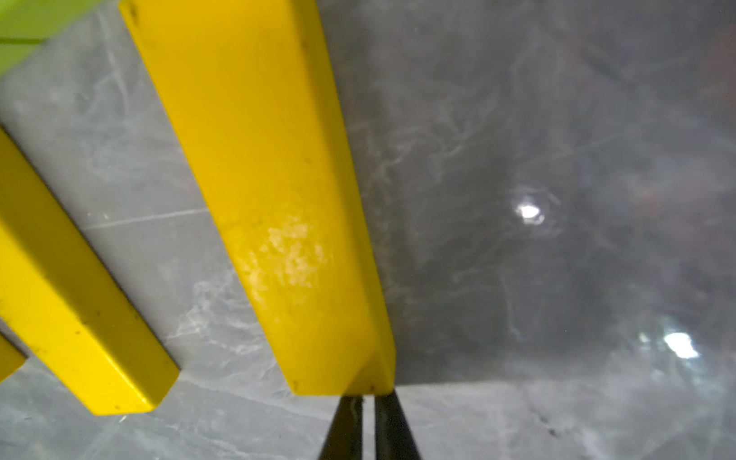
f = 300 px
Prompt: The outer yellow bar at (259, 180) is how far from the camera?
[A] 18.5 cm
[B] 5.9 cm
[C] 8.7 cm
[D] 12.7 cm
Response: [B] 5.9 cm

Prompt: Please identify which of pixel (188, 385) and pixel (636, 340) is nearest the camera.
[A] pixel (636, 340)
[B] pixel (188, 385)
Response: [A] pixel (636, 340)

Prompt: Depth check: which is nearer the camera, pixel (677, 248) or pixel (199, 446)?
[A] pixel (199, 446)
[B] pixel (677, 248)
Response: [B] pixel (677, 248)

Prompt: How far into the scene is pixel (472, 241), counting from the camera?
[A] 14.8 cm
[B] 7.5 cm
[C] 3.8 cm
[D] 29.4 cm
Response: [B] 7.5 cm

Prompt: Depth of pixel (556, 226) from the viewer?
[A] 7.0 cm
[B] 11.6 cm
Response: [A] 7.0 cm

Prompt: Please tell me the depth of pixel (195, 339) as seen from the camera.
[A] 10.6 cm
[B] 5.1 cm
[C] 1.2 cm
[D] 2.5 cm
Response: [A] 10.6 cm

